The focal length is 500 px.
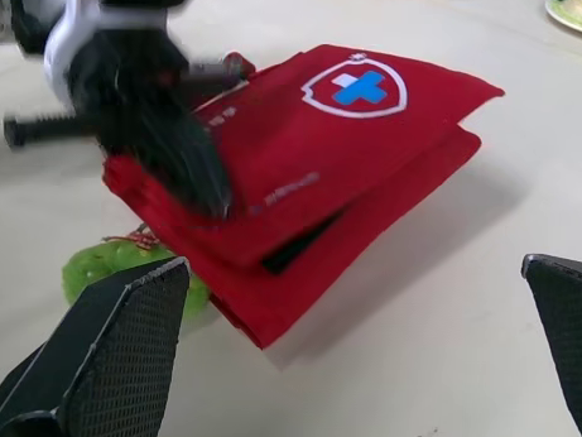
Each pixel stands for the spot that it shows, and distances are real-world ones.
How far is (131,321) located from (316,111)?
0.722ft

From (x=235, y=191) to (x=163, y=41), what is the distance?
82mm

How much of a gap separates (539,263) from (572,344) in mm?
19

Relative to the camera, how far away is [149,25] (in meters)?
0.239

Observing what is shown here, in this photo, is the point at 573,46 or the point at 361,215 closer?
the point at 361,215

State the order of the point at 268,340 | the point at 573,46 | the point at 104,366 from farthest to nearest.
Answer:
the point at 573,46
the point at 268,340
the point at 104,366

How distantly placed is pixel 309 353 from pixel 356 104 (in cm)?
14.1

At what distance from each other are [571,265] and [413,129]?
0.190 meters

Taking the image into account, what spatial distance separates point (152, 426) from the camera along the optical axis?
7.7cm

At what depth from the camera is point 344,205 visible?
0.233m

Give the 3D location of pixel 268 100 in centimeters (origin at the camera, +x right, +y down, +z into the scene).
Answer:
(-1.3, -6.7, 28.5)

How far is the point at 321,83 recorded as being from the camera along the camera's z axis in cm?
29.6

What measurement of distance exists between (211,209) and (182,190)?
1.8 cm

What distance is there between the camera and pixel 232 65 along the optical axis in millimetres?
278

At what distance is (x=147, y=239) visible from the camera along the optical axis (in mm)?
246

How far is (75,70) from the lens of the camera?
0.772ft

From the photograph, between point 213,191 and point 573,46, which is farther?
point 573,46

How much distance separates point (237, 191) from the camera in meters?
0.234

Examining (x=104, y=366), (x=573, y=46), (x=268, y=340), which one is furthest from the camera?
(x=573, y=46)

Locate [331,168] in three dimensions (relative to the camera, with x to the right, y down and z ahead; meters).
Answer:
(0.020, -0.025, 0.245)

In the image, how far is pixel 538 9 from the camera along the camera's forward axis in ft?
1.999

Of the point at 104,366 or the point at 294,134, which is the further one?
the point at 294,134

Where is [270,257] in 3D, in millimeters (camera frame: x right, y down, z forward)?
(-9, 17, 221)
